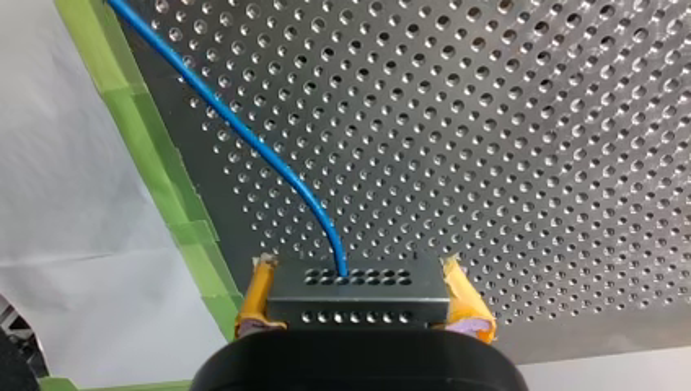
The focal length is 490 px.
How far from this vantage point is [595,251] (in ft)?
1.372

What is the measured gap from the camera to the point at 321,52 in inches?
13.52

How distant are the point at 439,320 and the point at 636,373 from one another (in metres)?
0.505

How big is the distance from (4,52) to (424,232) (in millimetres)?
359

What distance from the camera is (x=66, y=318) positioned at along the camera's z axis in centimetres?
56.5

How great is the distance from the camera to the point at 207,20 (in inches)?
13.32

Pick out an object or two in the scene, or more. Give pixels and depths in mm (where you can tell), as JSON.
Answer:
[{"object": "dark perforated connector", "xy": [359, 298], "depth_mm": 108}, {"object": "blue cable", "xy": [245, 136]}]

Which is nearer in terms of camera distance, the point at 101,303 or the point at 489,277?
the point at 489,277

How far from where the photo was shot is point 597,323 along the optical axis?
465mm

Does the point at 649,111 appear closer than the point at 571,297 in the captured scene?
Yes

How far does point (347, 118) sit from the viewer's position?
37.0cm

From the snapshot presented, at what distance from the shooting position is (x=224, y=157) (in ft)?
1.311

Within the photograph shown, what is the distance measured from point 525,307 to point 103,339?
464mm

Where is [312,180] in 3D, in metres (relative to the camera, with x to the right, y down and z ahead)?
(-0.029, -0.024, 0.403)

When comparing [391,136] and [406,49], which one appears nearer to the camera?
[406,49]

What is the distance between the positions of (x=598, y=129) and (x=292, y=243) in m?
0.263

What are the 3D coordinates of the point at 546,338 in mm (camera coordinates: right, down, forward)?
(195, 126, 483)

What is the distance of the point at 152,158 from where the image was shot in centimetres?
40.8
